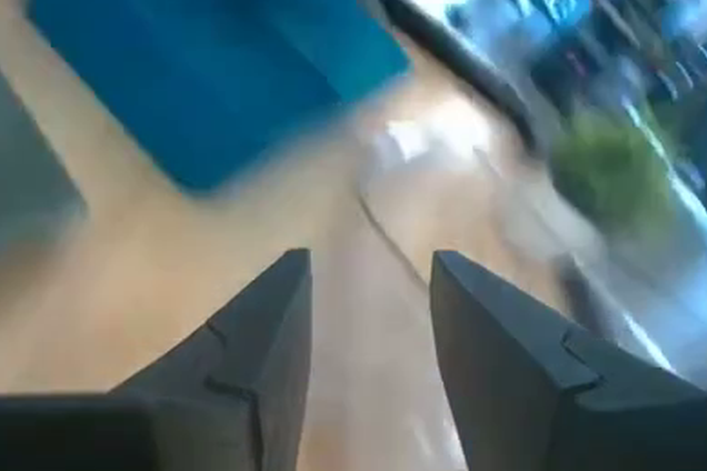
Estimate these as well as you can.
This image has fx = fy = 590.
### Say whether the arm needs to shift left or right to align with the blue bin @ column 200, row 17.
left

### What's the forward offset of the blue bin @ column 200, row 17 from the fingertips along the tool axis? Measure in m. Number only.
0.381

